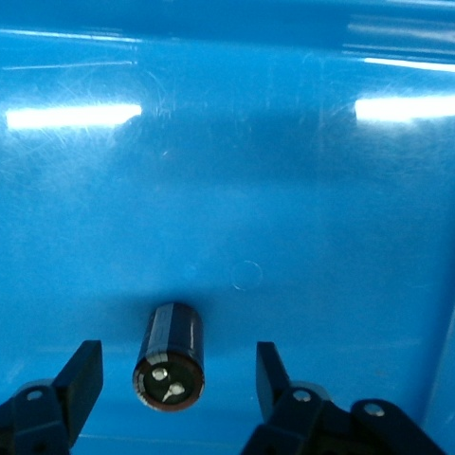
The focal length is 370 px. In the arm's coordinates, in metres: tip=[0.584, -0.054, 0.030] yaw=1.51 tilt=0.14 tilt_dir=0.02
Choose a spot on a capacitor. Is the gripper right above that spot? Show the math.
Capacitor: at (171, 355)
Where the gripper would land: (178, 370)
Offset right in the picture ≈ -0.003 m
Offset up in the picture ≈ 0.012 m
Picture right, in the arm's axes = (cos(yaw), sin(yaw)) = (cos(1.51), sin(1.51)) = (0.061, 0.998)
Picture up, in the arm's axes = (-sin(yaw), cos(yaw)) = (-0.998, 0.061)
Move = offset right × picture right + offset up × picture up = -0.003 × (0.061, 0.998) + 0.012 × (-0.998, 0.061) = (-0.012, -0.002) m
New position = tip + move = (0.584, -0.054) + (-0.012, -0.002) = (0.572, -0.056) m
Distance to move = √((-0.012)² + (-0.002)²) = 0.012 m
Lined up (within 0.02 m)? 0.012 < 0.02, so yes
